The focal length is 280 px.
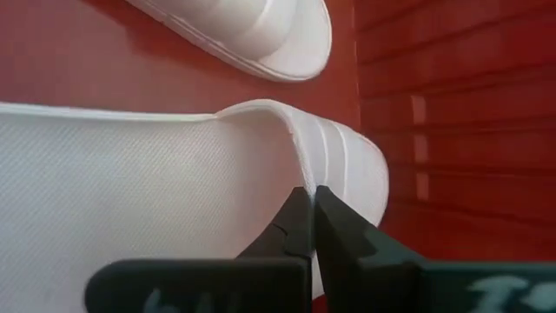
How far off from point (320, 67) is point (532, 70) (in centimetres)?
13.3

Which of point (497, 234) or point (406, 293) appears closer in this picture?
point (406, 293)

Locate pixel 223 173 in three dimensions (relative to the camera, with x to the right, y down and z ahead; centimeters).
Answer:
(-2.8, 0.9, 14.4)

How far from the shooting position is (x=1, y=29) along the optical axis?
0.129 meters

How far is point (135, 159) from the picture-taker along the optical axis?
129 millimetres

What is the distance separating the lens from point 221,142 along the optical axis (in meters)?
0.142

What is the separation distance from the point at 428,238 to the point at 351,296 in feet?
0.707

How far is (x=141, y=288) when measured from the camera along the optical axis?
0.111 ft

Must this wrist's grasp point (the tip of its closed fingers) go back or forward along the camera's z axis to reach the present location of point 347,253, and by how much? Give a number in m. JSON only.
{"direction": "back", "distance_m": 0.048}

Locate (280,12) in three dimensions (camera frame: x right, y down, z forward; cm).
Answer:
(0.1, -8.5, 16.5)

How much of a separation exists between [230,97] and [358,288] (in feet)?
0.557

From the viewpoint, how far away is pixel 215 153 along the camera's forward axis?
0.467 ft

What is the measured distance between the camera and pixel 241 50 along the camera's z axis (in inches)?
6.75

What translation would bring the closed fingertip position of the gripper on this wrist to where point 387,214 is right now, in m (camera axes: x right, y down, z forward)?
(0.092, 0.037, 0.156)

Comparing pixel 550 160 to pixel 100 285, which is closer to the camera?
pixel 100 285

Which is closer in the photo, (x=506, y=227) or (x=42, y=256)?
(x=42, y=256)

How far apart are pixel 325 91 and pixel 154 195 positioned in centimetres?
17.4

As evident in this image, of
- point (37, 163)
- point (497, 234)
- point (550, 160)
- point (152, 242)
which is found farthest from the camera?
point (497, 234)

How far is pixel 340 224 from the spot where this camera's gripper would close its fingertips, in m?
0.035

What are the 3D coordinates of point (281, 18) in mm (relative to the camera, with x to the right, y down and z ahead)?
(1, -82, 167)

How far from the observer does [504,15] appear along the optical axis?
0.595ft

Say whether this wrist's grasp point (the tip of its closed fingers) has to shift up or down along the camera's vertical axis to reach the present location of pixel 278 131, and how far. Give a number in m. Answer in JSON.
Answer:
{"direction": "up", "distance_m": 0.030}

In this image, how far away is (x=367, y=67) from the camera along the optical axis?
10.54 inches

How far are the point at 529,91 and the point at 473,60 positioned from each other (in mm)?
41

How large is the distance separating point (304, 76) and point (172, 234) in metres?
0.135

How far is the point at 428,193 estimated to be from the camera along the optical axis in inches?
9.19

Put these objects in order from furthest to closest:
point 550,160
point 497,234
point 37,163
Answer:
1. point 497,234
2. point 550,160
3. point 37,163
